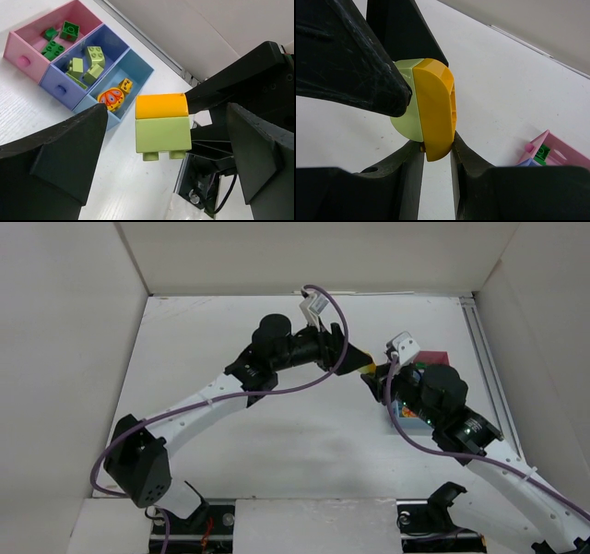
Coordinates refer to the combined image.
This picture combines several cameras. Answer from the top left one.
### What's the distance from the claw tips to the joined trays at (58, 85) (centimeters)?
30.9 centimeters

### Report the depth value at the stacked legos at (163, 121). (Unit: centimeters)
13.2 centimeters

